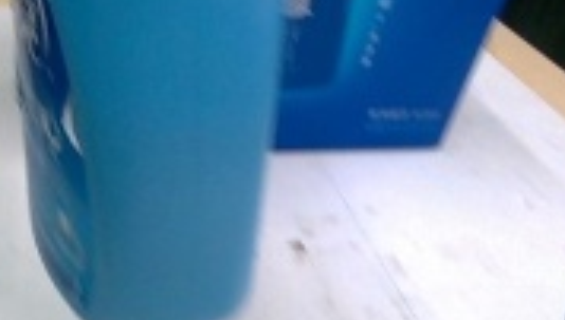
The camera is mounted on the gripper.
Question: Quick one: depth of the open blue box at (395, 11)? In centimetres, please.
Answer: 39.6 cm

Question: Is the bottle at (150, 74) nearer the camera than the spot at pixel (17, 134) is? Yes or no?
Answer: yes

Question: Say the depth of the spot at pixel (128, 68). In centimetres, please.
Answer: 10.6 cm

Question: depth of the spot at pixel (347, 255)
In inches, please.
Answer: 14.2 in

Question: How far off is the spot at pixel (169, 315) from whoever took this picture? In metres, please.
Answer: 0.137 m

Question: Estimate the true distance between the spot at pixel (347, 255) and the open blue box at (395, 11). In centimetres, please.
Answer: 13.6 cm

